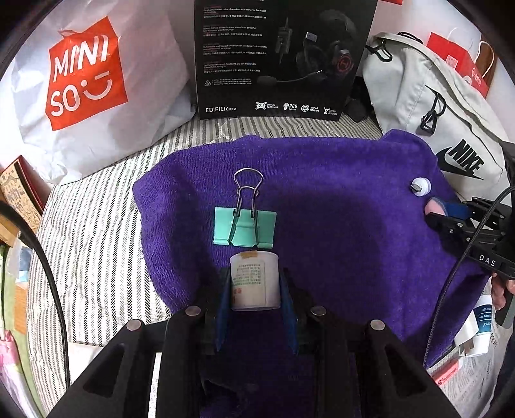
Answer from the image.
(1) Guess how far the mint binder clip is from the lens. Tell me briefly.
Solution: About 132 mm.
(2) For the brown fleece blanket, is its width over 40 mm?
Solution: There isn't a brown fleece blanket in this view.
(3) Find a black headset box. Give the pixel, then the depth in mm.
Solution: <283, 58>, 168 mm
